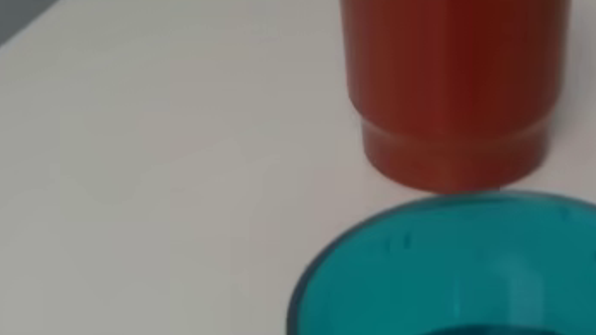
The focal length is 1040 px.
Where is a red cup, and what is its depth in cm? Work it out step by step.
Pixel: (437, 73)
Edge pixels: (346, 42), (564, 42)
Size in the image = 564 - 346 = 218 px
True size ~ 6.8 cm
Depth = focal length * true size / size in the image = 1040 * 6.8 / 218 = 32.4 cm
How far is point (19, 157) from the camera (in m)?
0.37
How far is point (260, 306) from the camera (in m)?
0.30
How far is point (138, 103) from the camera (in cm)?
40.1
